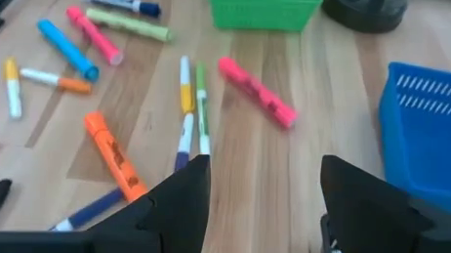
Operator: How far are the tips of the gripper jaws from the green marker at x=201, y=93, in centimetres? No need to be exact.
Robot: It's 25 cm.
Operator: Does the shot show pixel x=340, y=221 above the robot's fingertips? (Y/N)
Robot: N.
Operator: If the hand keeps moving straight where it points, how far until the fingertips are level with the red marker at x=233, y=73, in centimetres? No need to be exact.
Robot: 27 cm in the pointing direction.
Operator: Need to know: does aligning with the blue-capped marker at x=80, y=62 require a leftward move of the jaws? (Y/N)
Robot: Y
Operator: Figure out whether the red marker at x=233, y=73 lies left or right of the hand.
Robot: Left, judging by the image.
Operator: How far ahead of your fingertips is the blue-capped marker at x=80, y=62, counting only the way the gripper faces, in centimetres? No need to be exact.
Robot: 27 cm more.
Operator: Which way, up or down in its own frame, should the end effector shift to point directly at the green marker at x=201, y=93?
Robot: Move down.
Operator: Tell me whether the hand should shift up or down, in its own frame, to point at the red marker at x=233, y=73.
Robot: It's down.
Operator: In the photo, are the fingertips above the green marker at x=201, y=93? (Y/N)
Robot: N.
